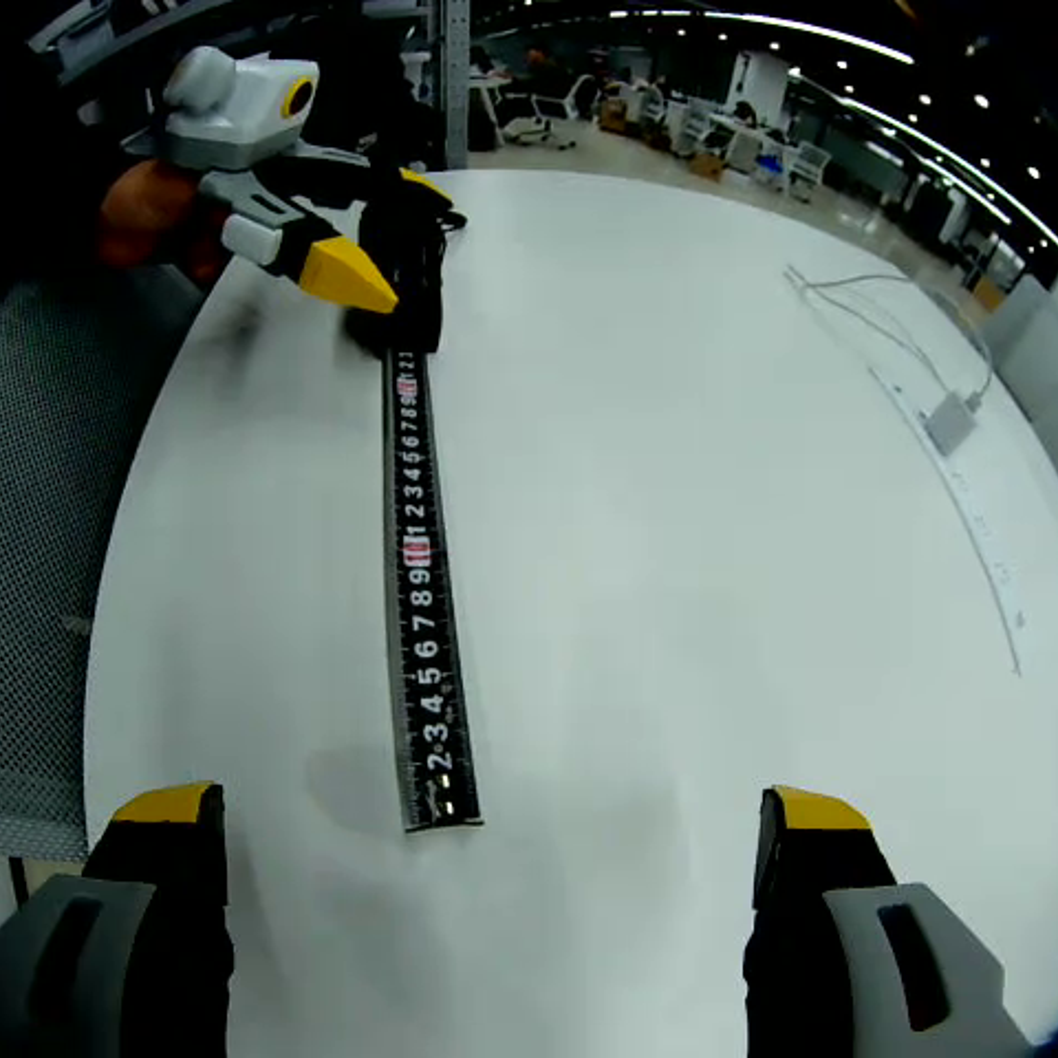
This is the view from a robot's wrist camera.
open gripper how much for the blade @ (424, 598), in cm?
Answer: 2.3 cm.
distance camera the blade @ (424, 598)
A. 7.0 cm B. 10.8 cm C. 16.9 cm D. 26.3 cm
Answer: C
